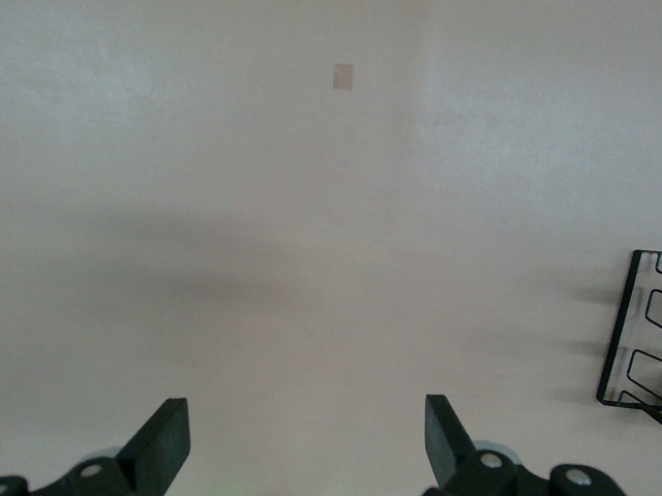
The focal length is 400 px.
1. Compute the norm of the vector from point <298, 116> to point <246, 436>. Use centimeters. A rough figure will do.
47 centimetres
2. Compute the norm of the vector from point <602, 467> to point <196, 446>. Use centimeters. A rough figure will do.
62 centimetres
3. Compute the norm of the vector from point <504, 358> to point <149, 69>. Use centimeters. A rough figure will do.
61 centimetres
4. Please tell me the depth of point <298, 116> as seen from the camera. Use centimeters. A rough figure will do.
51 centimetres
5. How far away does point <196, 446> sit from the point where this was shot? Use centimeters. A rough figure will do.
60 centimetres
